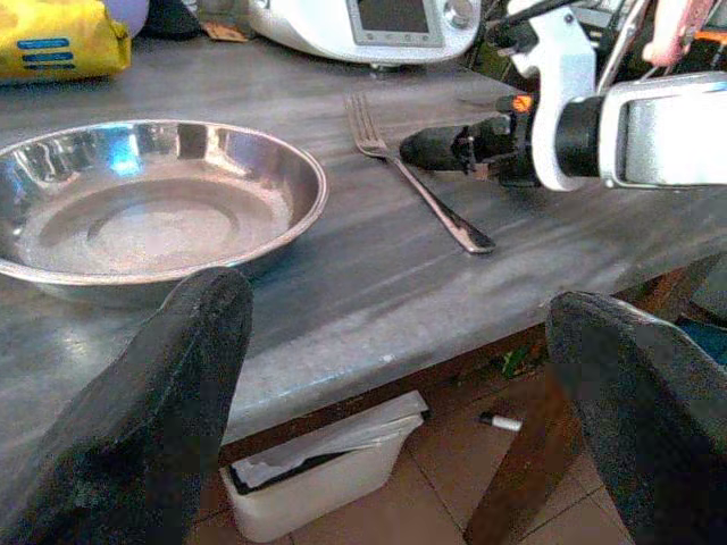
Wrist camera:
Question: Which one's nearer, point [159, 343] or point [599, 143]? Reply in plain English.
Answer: It's point [159, 343].

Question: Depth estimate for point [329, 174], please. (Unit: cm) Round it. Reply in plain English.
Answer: Its depth is about 31 cm.

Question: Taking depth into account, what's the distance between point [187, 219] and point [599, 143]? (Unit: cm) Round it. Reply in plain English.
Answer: I'd say 22 cm.

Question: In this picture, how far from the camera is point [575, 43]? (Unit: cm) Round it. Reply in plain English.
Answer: Point [575, 43] sits about 25 cm away.

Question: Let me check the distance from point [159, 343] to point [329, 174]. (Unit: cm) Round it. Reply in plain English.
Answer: Best guess: 25 cm.

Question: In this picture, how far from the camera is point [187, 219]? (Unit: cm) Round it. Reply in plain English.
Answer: Around 25 cm.

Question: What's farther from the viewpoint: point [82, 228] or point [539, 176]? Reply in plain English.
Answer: Point [539, 176] lies farther out.

